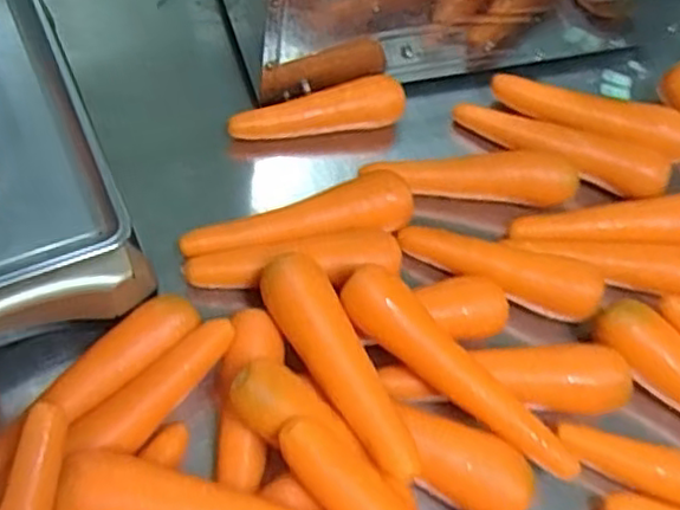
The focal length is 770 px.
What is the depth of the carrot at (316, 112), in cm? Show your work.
Endpoints: (227, 131), (405, 95)
True span ≈ 16.4 cm
Apparent span = √((405 − 227)² + (131 − 95)²) = 182 px
Distance from the camera = focal length × true span ÷ apparent span = 770 × 16.4 ÷ 182 = 69.4 cm
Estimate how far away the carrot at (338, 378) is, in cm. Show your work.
Endpoints: (276, 257), (411, 483)
True span ≈ 17.9 cm
Apparent span = √((411 − 276)² + (483 − 257)²) = 263 px
Distance from the camera = focal length × true span ÷ apparent span = 770 × 17.9 ÷ 263 = 52.4 cm
